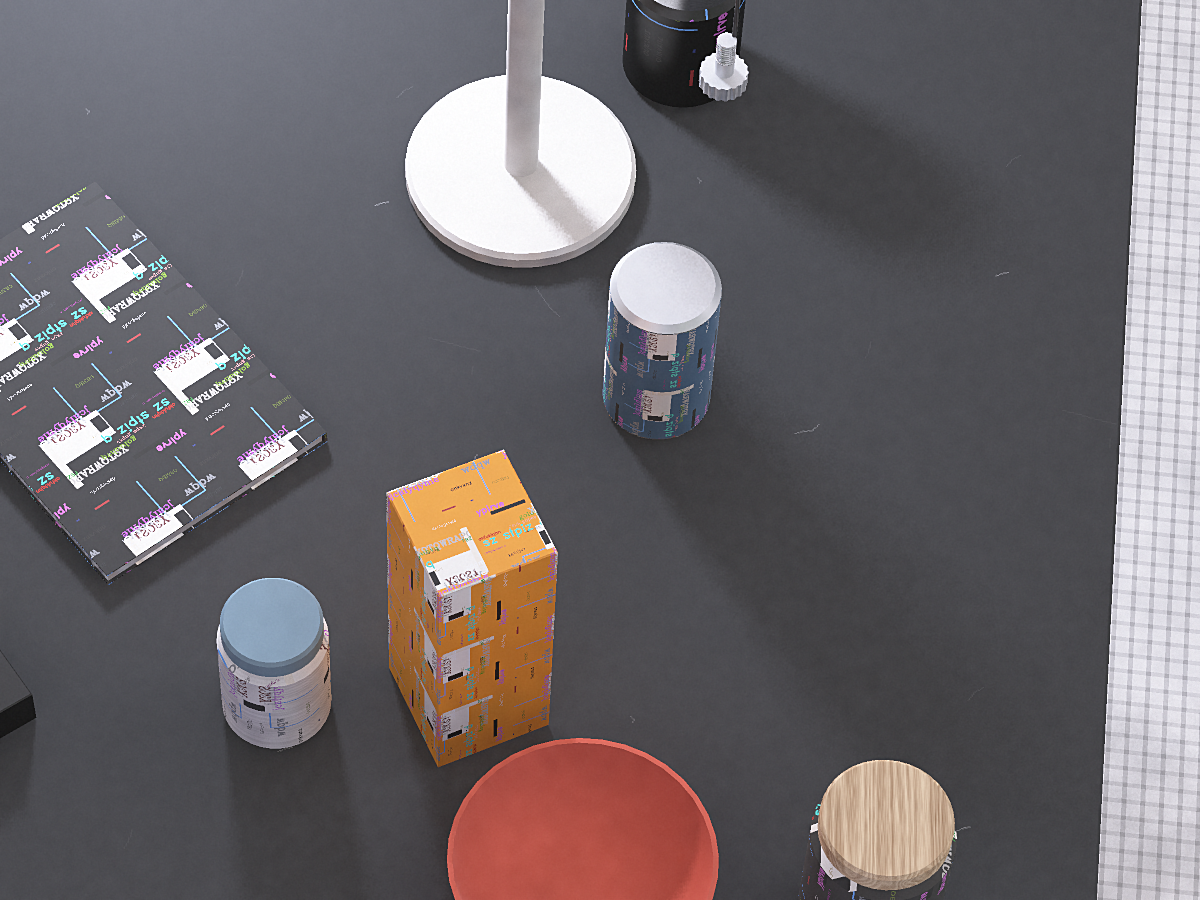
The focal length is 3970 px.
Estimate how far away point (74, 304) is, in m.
2.440
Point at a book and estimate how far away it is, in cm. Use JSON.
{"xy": [128, 389], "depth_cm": 240.8}
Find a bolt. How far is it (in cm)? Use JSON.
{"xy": [723, 71], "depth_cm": 233.7}
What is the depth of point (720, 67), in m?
2.335
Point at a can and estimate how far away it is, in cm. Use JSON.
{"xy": [661, 340], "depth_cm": 232.1}
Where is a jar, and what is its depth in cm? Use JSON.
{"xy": [880, 836], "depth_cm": 212.6}
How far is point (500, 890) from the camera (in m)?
2.239
